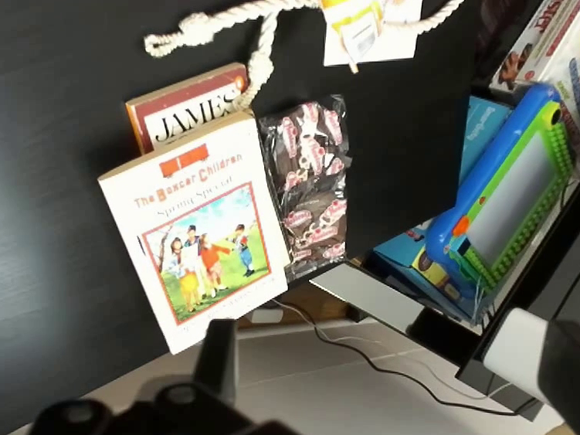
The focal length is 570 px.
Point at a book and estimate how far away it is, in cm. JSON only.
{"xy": [188, 199], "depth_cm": 46.9}
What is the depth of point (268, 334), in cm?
130.6
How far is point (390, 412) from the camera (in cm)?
104.1
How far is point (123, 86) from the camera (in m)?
0.439
